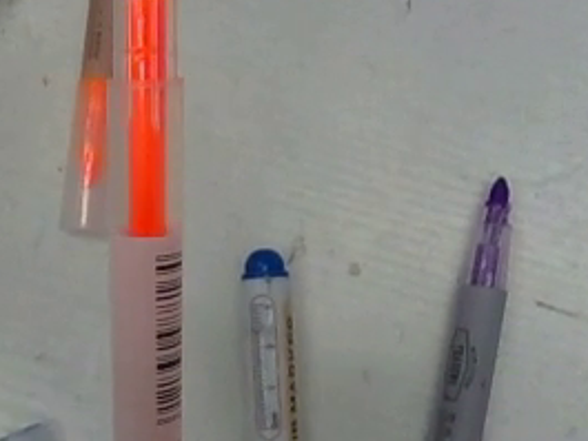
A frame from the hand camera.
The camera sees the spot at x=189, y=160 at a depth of 227 mm.
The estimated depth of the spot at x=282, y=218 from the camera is 224 mm.
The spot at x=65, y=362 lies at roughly 222 mm from the camera.
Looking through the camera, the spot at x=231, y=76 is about 229 mm away.
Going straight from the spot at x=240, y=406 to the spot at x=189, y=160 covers 64 mm.
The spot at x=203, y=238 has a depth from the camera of 224 mm.
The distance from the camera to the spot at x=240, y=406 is 219 mm.
